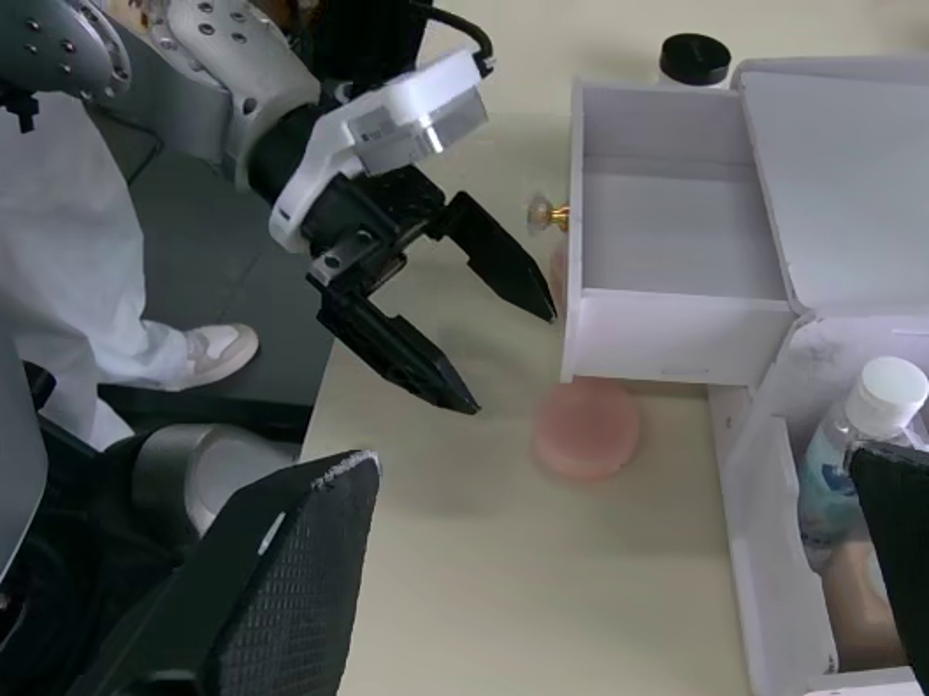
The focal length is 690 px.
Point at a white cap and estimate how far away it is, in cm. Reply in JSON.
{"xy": [887, 396], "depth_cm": 23.3}
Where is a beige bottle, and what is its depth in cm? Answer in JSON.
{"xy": [863, 624], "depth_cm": 24.1}
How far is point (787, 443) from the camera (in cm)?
27.7
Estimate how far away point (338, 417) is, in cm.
33.9
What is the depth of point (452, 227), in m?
0.323
